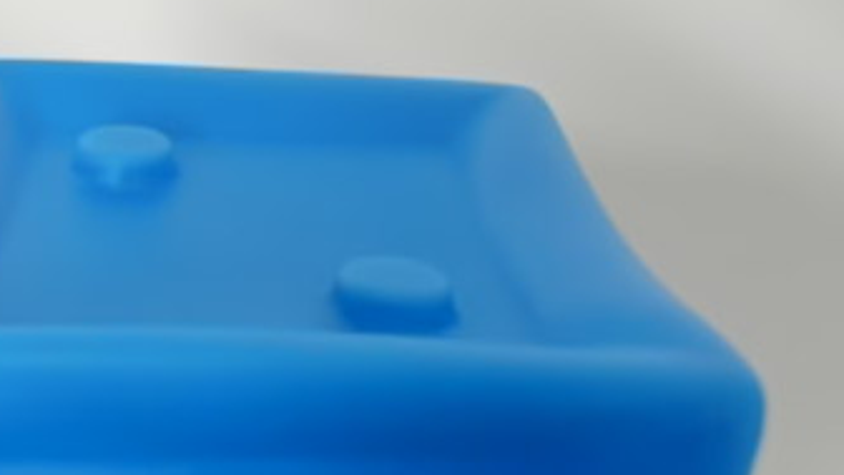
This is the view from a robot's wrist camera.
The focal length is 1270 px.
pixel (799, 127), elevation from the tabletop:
0.0 centimetres
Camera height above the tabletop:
20.1 centimetres
